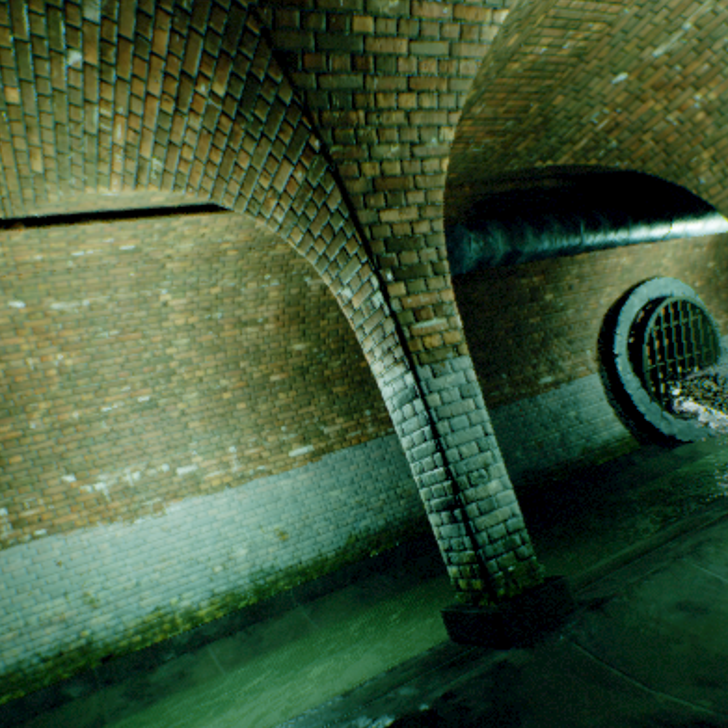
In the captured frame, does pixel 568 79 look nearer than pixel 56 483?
Yes

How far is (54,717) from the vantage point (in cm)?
603

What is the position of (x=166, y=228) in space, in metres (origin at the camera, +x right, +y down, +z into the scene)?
(-1.94, -1.29, 6.18)

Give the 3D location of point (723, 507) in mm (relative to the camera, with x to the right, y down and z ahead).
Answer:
(3208, 1296, 5145)

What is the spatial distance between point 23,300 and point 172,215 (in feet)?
6.36

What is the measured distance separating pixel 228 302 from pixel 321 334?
5.02ft

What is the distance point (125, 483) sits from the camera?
7.45 metres

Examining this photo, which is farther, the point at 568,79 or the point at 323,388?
the point at 323,388

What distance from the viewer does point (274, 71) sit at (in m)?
3.58

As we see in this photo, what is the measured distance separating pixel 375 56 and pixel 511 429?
7593mm

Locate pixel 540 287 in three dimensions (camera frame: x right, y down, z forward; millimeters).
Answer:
(3166, -1276, 10932)

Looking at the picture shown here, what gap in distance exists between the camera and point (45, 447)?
7118 millimetres

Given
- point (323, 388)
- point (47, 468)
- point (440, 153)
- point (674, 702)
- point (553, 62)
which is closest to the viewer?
point (674, 702)

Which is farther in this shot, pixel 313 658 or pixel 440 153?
pixel 313 658

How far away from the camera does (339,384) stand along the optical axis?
9.08 m

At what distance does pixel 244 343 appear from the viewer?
823 centimetres

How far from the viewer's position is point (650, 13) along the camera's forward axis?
5732 millimetres

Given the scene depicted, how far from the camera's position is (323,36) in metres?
3.61

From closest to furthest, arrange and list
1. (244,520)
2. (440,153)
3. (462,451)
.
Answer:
(462,451) → (440,153) → (244,520)

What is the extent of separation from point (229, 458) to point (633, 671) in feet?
20.0

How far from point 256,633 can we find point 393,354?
4.99 metres

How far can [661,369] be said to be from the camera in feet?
39.6

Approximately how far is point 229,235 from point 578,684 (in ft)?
18.1
